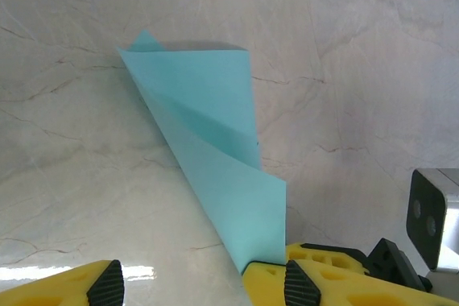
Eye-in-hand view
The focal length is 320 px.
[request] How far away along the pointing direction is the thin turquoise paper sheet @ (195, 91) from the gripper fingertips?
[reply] Roughly 0.095 m ahead of the tips.
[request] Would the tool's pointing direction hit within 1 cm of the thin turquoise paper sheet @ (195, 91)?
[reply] no
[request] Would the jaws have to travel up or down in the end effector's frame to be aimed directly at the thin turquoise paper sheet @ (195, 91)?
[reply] Move the gripper up.
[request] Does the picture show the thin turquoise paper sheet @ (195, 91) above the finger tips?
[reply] Yes.
